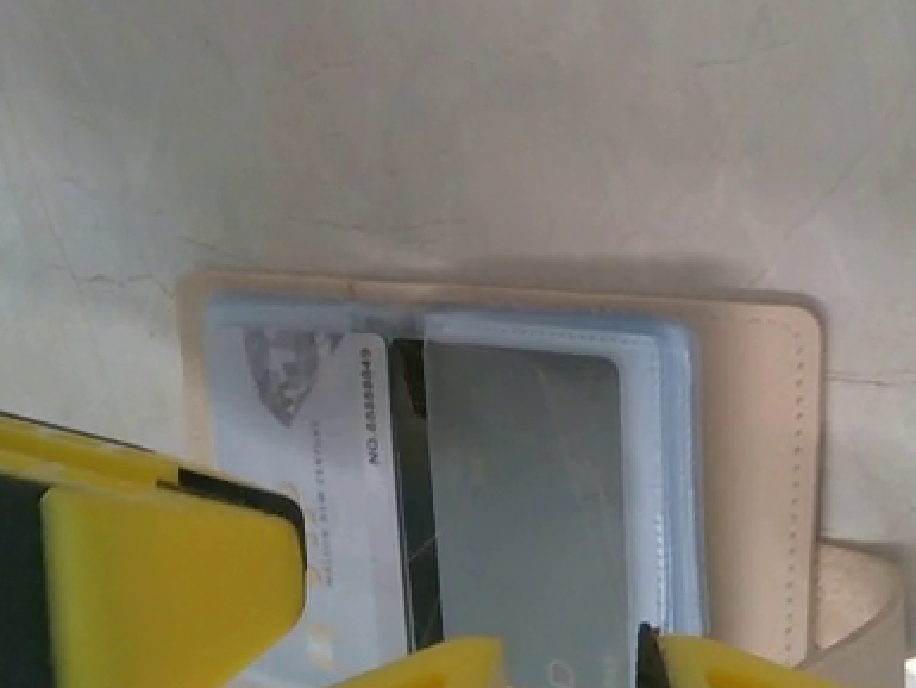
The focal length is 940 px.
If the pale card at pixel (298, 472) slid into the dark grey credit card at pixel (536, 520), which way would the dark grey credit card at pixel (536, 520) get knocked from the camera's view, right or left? right
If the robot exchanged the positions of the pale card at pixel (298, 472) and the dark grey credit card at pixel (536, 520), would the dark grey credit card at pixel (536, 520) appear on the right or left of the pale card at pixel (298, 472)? left
